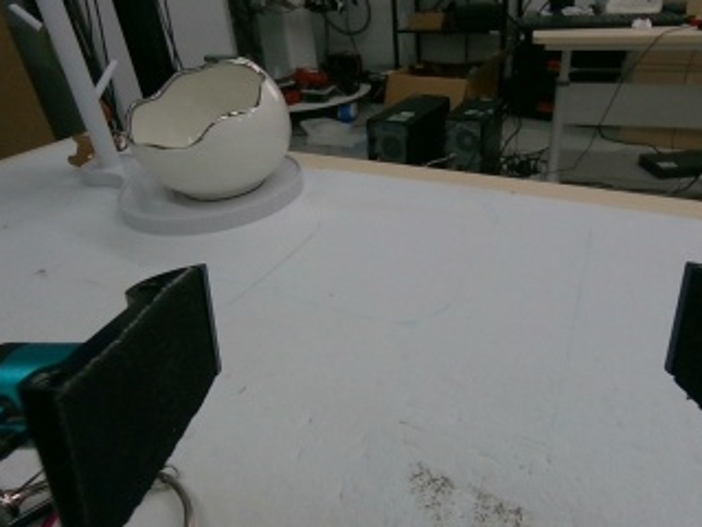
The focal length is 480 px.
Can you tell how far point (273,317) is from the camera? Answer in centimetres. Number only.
29.7
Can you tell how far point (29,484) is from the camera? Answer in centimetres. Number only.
20.7
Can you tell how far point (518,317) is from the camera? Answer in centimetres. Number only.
27.2
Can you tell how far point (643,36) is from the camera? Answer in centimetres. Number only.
114.2
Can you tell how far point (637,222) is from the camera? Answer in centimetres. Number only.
34.7
